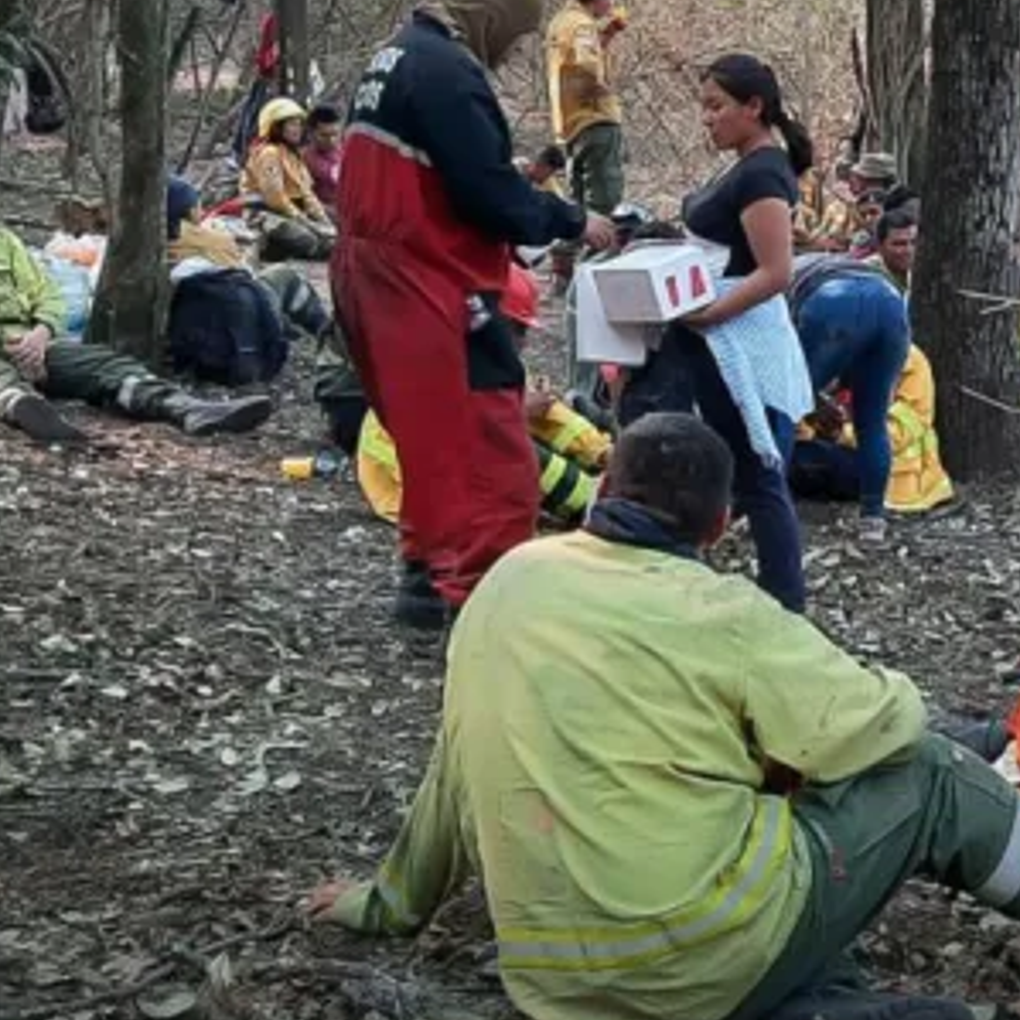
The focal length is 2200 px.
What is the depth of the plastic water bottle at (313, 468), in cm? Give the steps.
Opposite edges: (277, 471), (349, 462)
Real size: about 29.1 cm
Size in the image = sqrt((349 - 277)^2 + (471 - 462)^2) = 73 px
Distance = focal length * real size / size in the image = 2200 * 29.1 / 73 = 877.0 cm
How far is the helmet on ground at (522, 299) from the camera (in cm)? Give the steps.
Opposite edges: (529, 268), (516, 325)
Real size: about 21.5 cm
Size in the image = sqrt((529 - 516)^2 + (325 - 268)^2) = 58 px
Distance = focal length * real size / size in the image = 2200 * 21.5 / 58 = 815.5 cm
